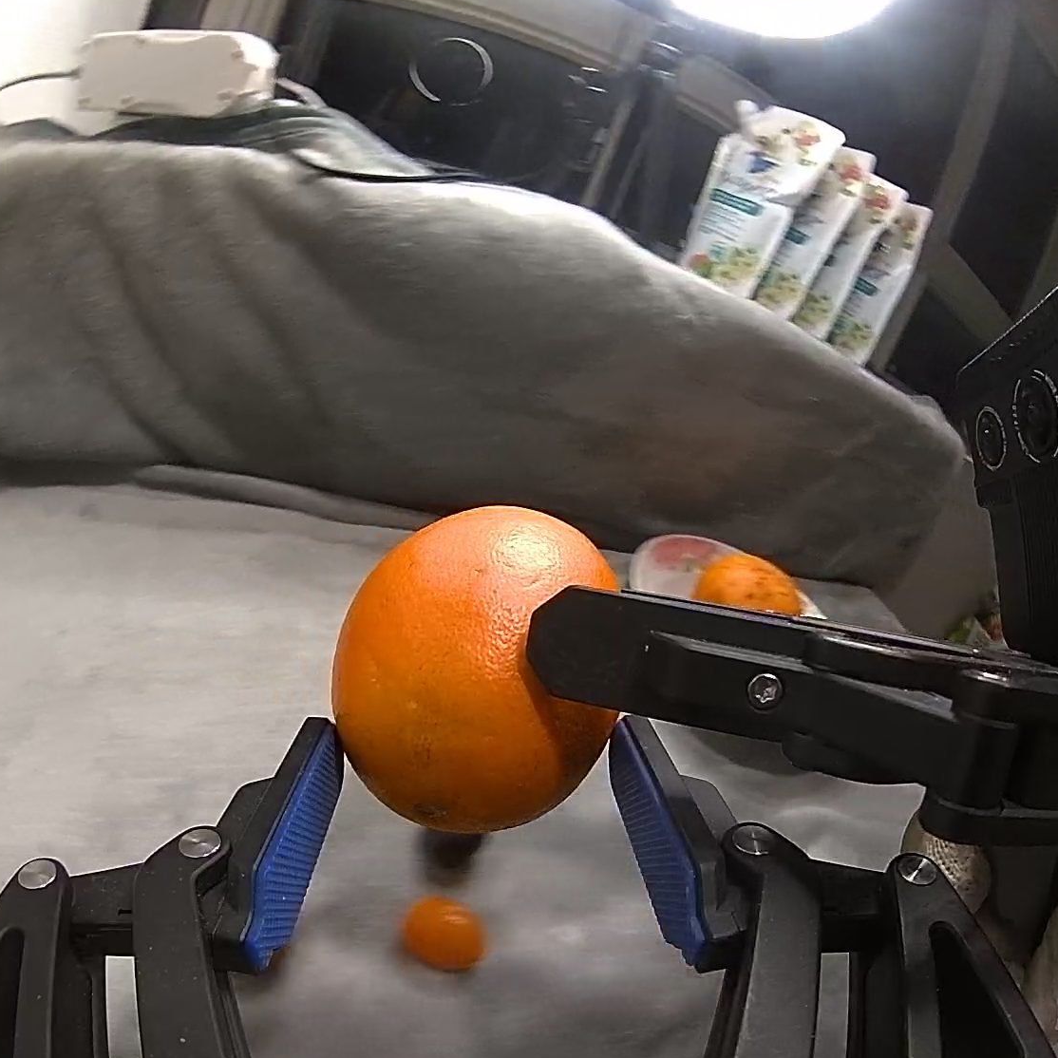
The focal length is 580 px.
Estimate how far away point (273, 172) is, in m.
0.22
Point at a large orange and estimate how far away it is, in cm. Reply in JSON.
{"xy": [448, 727], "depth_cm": 9.9}
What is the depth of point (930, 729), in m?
0.05
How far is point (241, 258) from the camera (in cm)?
23.4
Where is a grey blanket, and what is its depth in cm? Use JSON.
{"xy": [147, 293], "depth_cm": 23.7}
